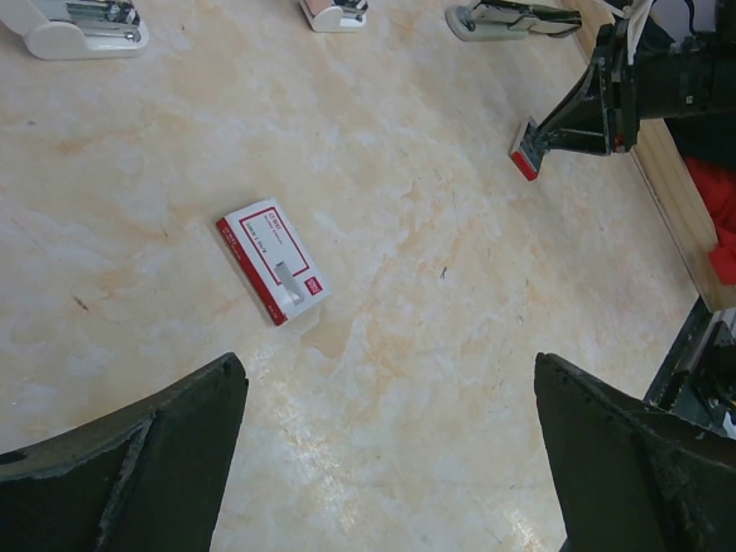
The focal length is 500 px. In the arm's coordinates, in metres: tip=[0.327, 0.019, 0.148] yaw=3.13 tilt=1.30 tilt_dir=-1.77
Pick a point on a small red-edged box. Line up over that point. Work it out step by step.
Small red-edged box: at (264, 243)
Spot straight below the gripper: (242, 422)
Error right in the picture ≈ -0.003 m
Error up in the picture ≈ 0.100 m
Picture right, in the arm's axes = (cos(yaw), sin(yaw)) = (cos(3.13), sin(3.13)) = (-1.000, 0.012)
Picture up, in the arm's axes = (-sin(yaw), cos(yaw)) = (-0.012, -1.000)
Move = error right × picture right + error up × picture up = -0.003 × (-1.000, 0.012) + 0.100 × (-0.012, -1.000) = (0.002, -0.100) m
New position = tip + move = (0.327, 0.019) + (0.002, -0.100) = (0.329, -0.081) m
Length of the move = √(0.002² + (-0.100)²) = 0.100 m
Lined up before moving (within 0.02 m)? 0.100 ≥ 0.02, so no
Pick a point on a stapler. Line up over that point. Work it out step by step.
Stapler: at (57, 28)
Spot straight below the gripper: (242, 422)
Error right in the picture ≈ -0.121 m
Error up in the picture ≈ 0.174 m
Picture right, in the arm's axes = (cos(yaw), sin(yaw)) = (cos(3.13), sin(3.13)) = (-1.000, 0.012)
Picture up, in the arm's axes = (-sin(yaw), cos(yaw)) = (-0.012, -1.000)
Move = error right × picture right + error up × picture up = -0.121 × (-1.000, 0.012) + 0.174 × (-0.012, -1.000) = (0.119, -0.175) m
New position = tip + move = (0.327, 0.019) + (0.119, -0.175) = (0.446, -0.156) m
Length of the move = √(0.119² + (-0.175)²) = 0.212 m
Lined up before moving (within 0.02 m)? 0.212 ≥ 0.02, so no
